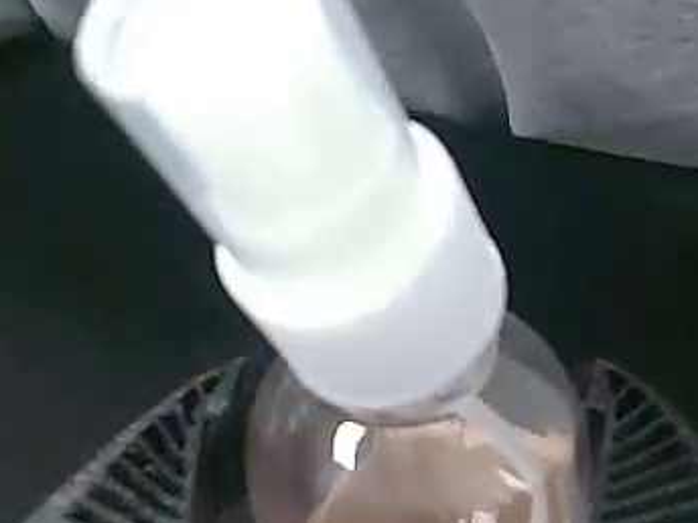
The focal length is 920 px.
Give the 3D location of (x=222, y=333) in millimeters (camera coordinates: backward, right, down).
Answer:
(-305, -42, 24)

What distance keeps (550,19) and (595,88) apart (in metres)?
0.03

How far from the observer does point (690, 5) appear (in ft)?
0.82

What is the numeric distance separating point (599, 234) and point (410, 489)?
0.685ft

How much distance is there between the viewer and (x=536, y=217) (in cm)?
30.9

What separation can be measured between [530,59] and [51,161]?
19.7cm

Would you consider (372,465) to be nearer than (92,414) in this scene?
Yes

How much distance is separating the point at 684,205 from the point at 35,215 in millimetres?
238

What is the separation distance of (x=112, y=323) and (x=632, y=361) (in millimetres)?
171

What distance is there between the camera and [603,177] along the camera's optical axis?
31.4 centimetres

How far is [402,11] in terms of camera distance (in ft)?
0.99

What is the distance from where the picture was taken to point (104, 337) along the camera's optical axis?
314 mm

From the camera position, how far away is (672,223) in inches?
11.66

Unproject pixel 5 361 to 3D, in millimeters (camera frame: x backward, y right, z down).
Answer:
(-316, -116, 34)

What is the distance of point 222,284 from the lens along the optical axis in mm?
318

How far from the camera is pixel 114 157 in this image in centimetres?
36.9

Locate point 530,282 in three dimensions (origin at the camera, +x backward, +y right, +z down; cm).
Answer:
(-29.3, 5.8, 0.7)

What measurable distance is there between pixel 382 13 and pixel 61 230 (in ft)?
0.48

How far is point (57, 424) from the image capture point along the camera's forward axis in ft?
0.97
